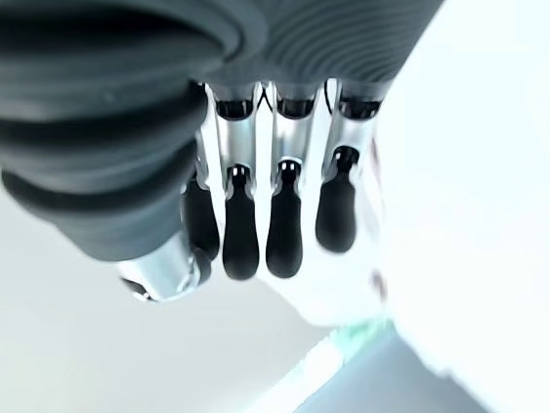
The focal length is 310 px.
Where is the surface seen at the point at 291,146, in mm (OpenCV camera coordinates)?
(7, -27, 143)

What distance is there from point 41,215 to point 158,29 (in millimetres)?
47

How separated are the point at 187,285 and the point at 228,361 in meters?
0.730

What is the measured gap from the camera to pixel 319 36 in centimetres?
7.2

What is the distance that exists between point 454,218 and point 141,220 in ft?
1.432

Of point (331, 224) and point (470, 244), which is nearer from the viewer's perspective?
point (331, 224)

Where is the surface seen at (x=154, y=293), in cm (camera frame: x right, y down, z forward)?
(-4.0, 2.9, 9.8)

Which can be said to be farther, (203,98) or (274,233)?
(274,233)

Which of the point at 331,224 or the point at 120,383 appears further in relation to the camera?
the point at 120,383

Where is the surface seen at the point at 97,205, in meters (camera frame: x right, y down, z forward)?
(-0.039, 0.000, 0.065)

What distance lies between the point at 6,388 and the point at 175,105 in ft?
2.707

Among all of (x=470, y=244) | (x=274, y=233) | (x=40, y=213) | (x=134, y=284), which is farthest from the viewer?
(x=470, y=244)

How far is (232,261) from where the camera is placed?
0.442 feet

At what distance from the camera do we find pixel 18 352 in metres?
0.559

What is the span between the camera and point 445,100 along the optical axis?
1.153ft

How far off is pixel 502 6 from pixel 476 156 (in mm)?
140

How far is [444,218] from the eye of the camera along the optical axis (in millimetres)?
432

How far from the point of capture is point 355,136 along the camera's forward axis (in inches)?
5.31

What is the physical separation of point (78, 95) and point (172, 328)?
0.718m

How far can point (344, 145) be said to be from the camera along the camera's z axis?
0.138 m

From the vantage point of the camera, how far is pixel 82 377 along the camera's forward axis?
61.1cm

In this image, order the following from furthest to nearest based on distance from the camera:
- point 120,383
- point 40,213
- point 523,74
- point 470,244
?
point 120,383, point 470,244, point 523,74, point 40,213

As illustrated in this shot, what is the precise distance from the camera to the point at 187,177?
77mm
